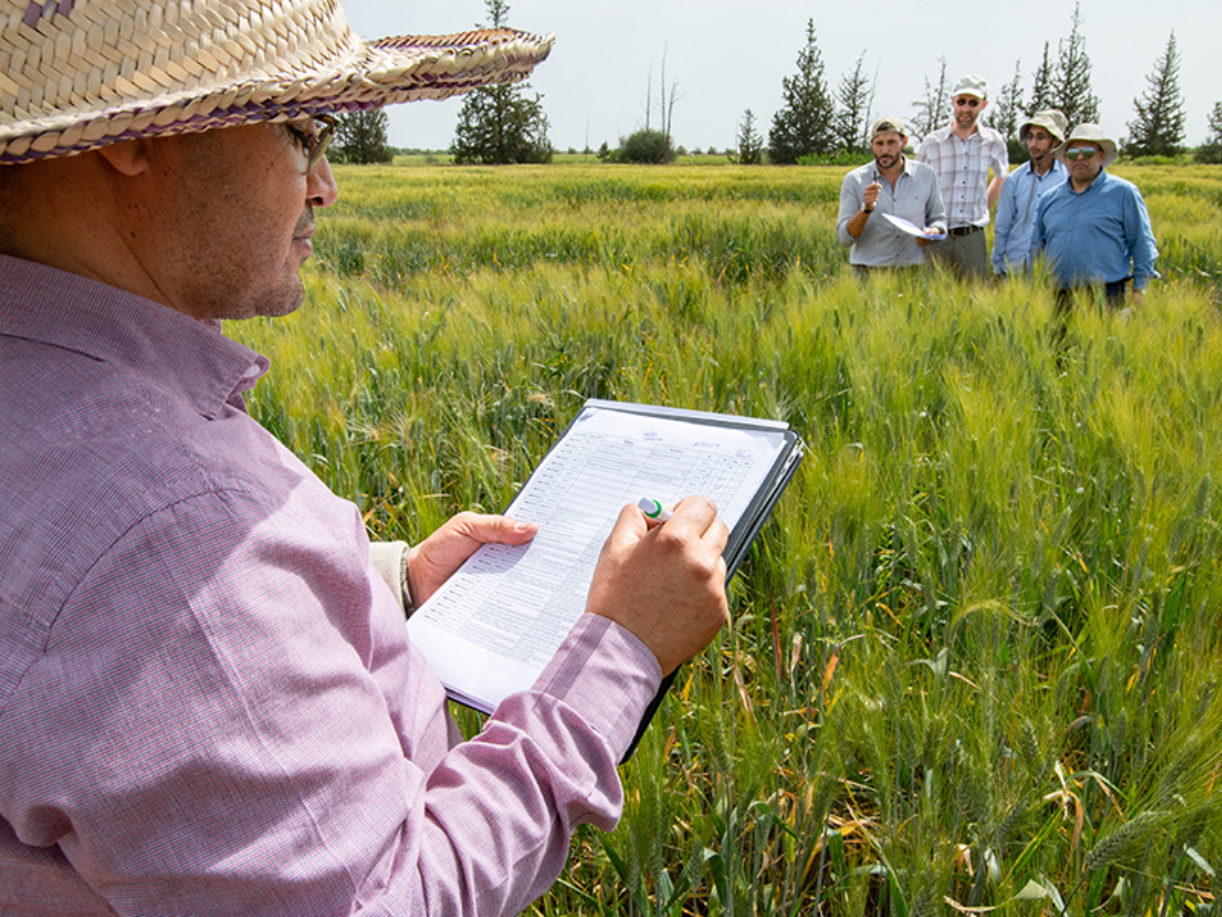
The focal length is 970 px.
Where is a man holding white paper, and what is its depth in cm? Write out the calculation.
Location: (889, 200)
Endpoints: (885, 268), (895, 118)
Span in pixels = sqrt((895 - 885)**2 + (268 - 118)**2) = 150 px
Actual span ~ 77.1 cm
Depth = focal length * actual span / span in pixels = 970 * 77.1 / 150 = 498.6 cm
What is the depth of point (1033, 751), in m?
1.77
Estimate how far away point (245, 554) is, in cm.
140.6
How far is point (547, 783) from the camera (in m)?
1.54
